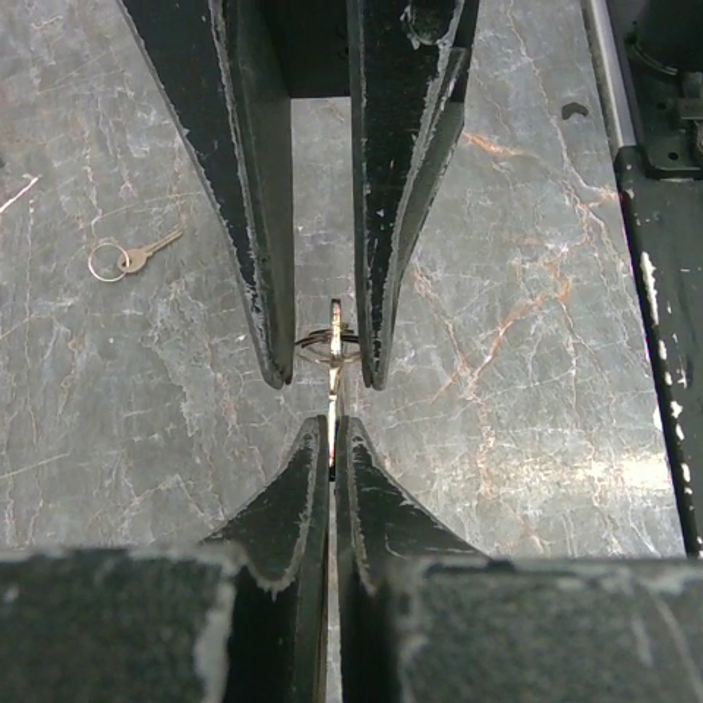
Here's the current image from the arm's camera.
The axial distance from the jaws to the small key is 8.1 inches.
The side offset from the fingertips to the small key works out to 4.8 inches left.
